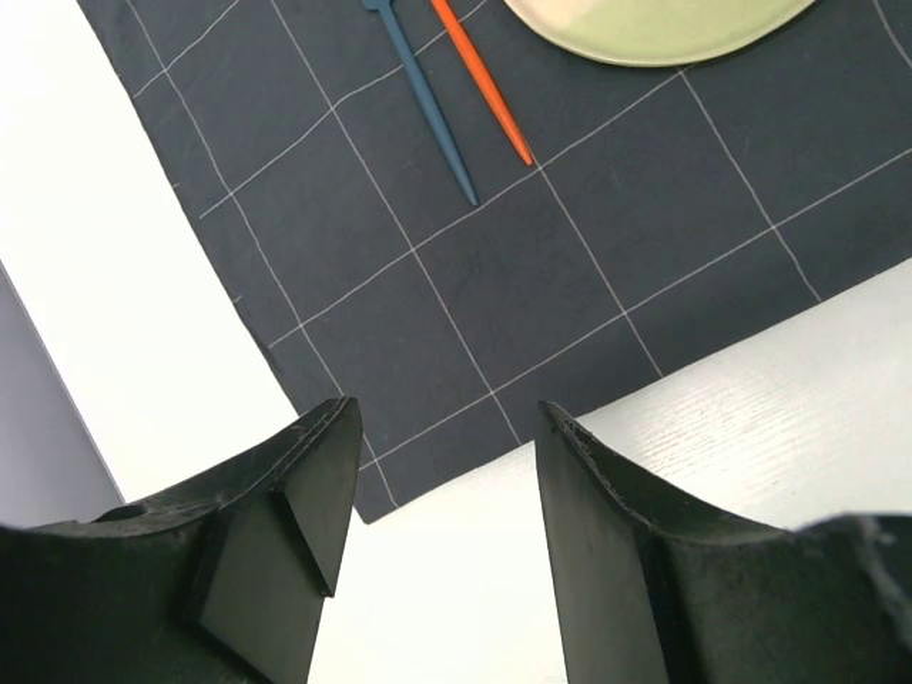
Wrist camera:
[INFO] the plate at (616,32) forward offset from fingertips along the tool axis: 9.3 in
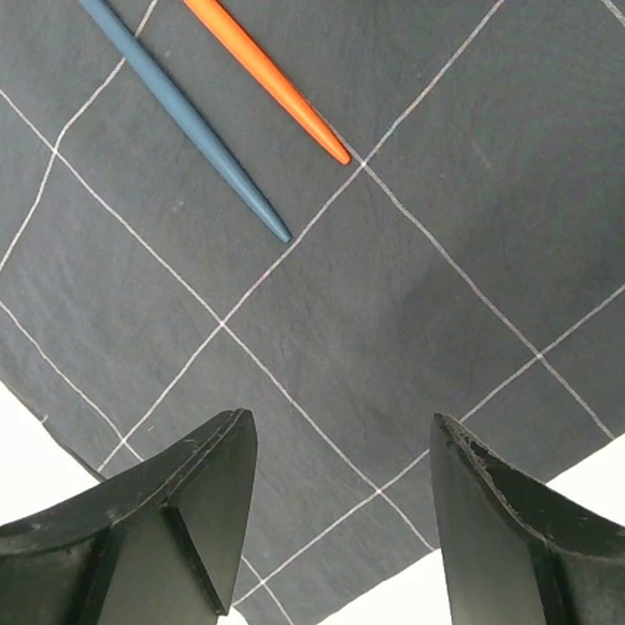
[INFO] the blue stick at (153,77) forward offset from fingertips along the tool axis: 5.3 in
